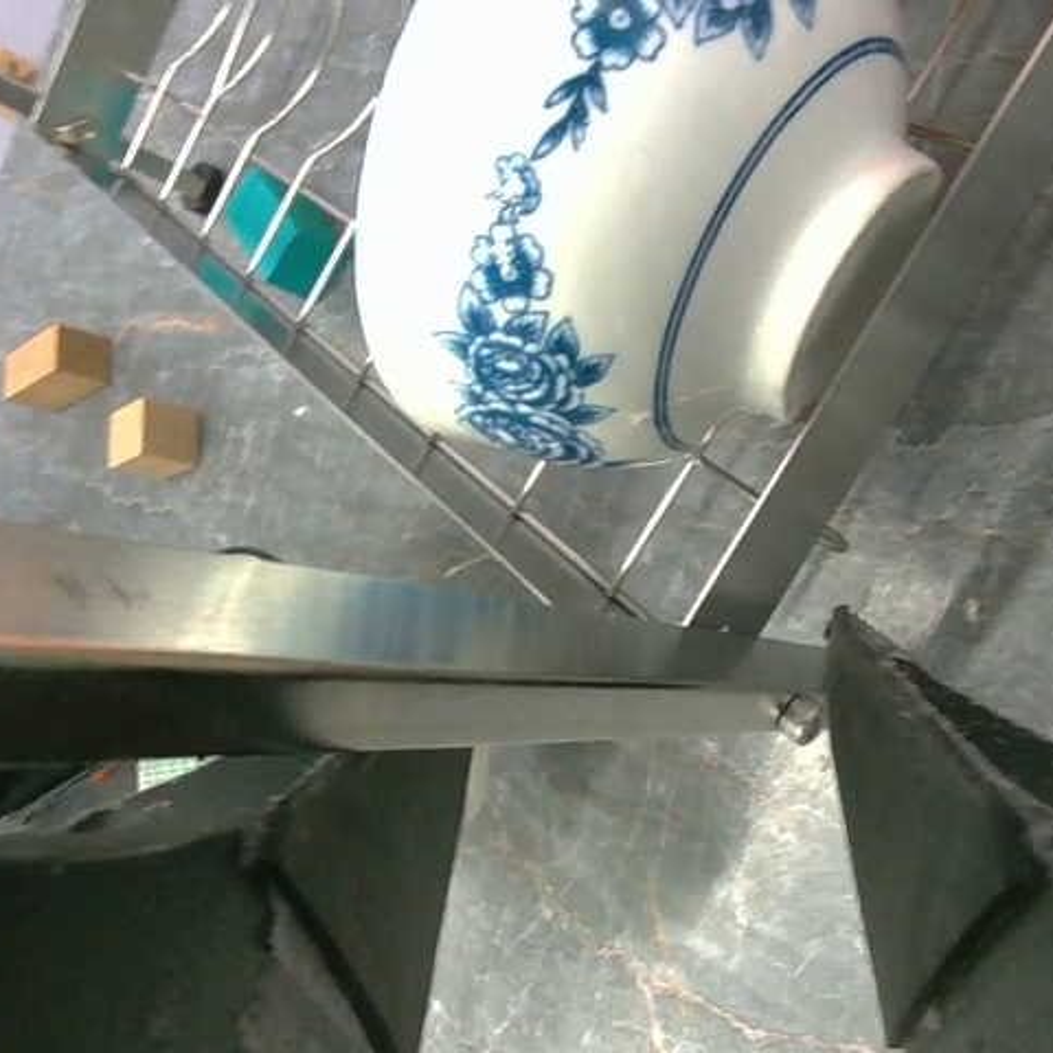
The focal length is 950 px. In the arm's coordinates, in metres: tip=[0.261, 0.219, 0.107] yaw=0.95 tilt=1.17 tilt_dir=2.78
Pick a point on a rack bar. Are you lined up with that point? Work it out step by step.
Rack bar: at (284, 626)
Spot straight below the gripper: (649, 636)
Offset right in the image ≈ 0.002 m
Offset up in the image ≈ -0.005 m
Image right, in the arm's axes = (cos(yaw), sin(yaw)) = (cos(0.95), sin(0.95)) = (0.582, 0.813)
Image up, in the arm's axes = (-sin(yaw), cos(yaw)) = (-0.813, 0.582)
Move = offset right × image right + offset up × image up = 0.002 × (0.582, 0.813) + (-0.005) × (-0.813, 0.582) = (0.005, -0.001) m
Goal = tip + move = (0.261, 0.219) + (0.005, -0.001) = (0.266, 0.218) m
Distance to move = √(0.005² + (-0.001)²) = 0.005 m
Lined up (within 0.02 m)? 0.005 < 0.02, so yes
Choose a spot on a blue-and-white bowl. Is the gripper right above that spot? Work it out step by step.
Blue-and-white bowl: at (613, 198)
Spot straight below the gripper: (649, 636)
Offset right in the image ≈ 0.015 m (measured in the arm's xy plane; from this camera angle, the point appears left of the landing spot)
Offset up in the image ≈ 0.055 m
Image right, in the arm's axes = (cos(yaw), sin(yaw)) = (cos(0.95), sin(0.95)) = (0.582, 0.813)
Image up, in the arm's axes = (-sin(yaw), cos(yaw)) = (-0.813, 0.582)
Move = offset right × image right + offset up × image up = 0.015 × (0.582, 0.813) + 0.055 × (-0.813, 0.582) = (-0.036, 0.044) m
Goal = tip + move = (0.261, 0.219) + (-0.036, 0.044) = (0.225, 0.263) m
Distance to move = √((-0.036)² + 0.044²) = 0.057 m
Lined up (within 0.02 m)? 0.057 ≥ 0.02, so no
